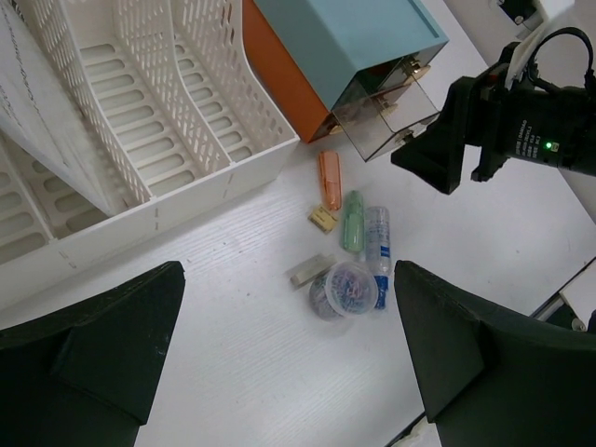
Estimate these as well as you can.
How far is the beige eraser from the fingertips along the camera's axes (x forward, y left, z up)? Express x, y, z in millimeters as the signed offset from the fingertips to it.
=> (269, -16, -32)
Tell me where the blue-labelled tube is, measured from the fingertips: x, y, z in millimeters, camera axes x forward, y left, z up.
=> (302, -101, -1)
